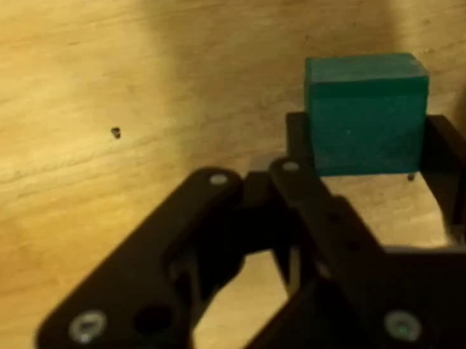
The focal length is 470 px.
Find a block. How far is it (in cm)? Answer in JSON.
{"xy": [368, 127], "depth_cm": 15.3}
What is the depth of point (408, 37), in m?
0.20
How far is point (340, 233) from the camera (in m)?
0.09
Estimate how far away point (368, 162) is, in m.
0.16
